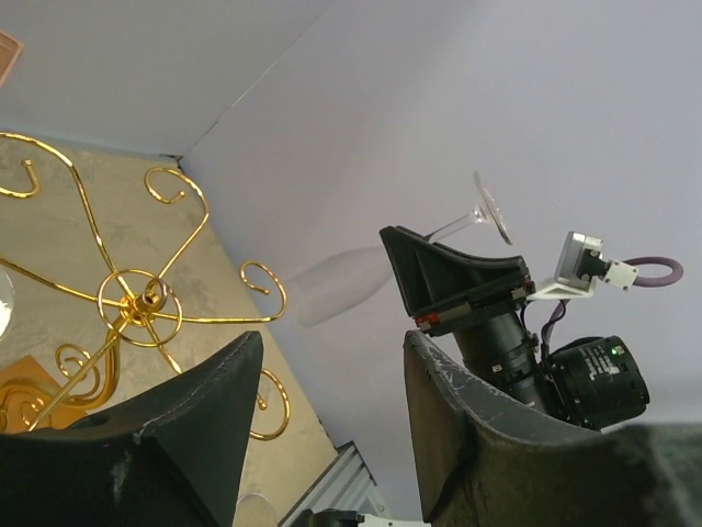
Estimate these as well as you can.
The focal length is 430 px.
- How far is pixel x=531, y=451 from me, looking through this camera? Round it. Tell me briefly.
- Measured from the camera, pixel x=531, y=451 is 2 inches away.
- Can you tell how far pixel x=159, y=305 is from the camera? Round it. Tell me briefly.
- Measured from the camera, pixel x=159, y=305 is 11 inches away.
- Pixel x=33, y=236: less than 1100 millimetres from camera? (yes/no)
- yes
